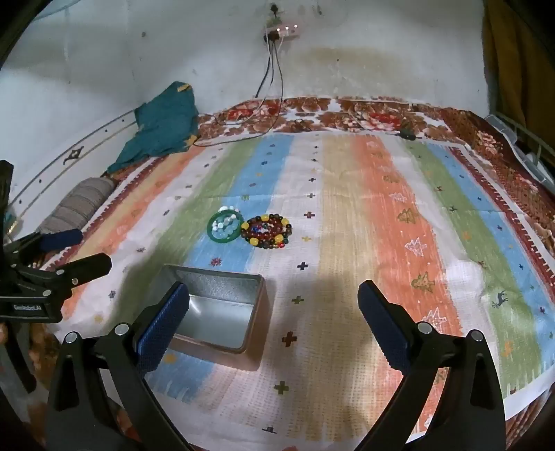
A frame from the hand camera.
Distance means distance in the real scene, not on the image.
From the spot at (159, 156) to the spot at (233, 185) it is 56.2 cm.
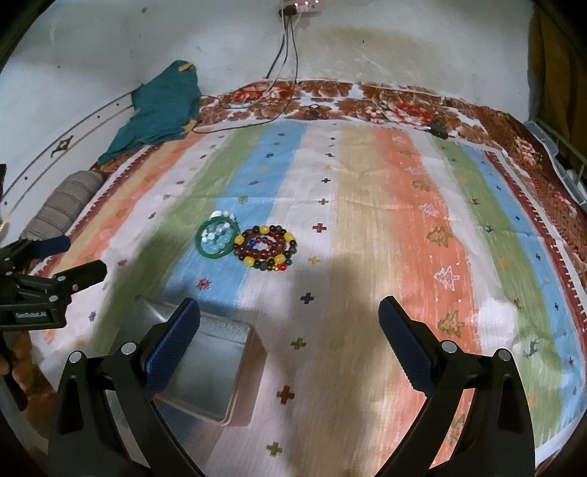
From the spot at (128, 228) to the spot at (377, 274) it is 46.9 cm.
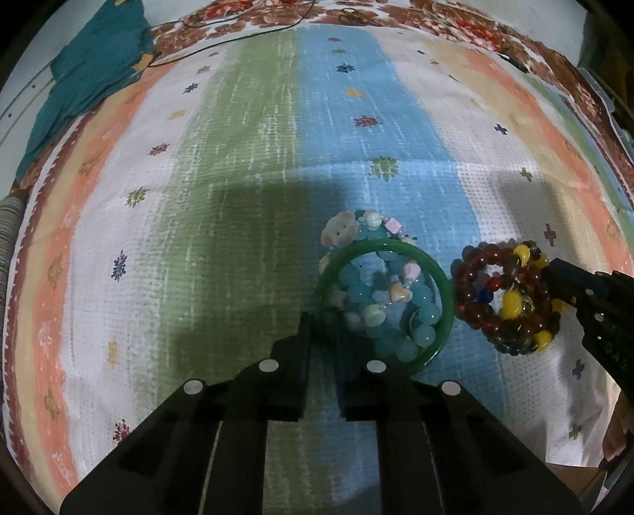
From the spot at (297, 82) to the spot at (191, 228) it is 18.8 cm.
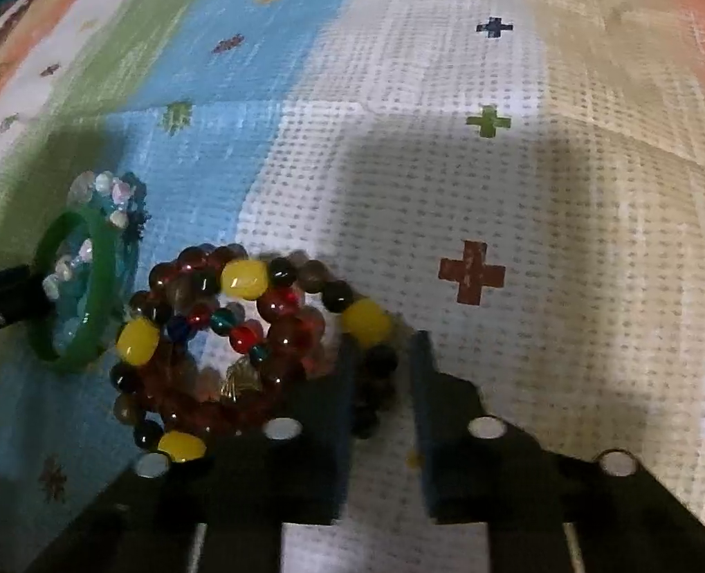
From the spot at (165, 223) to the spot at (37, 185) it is 12.0 cm.
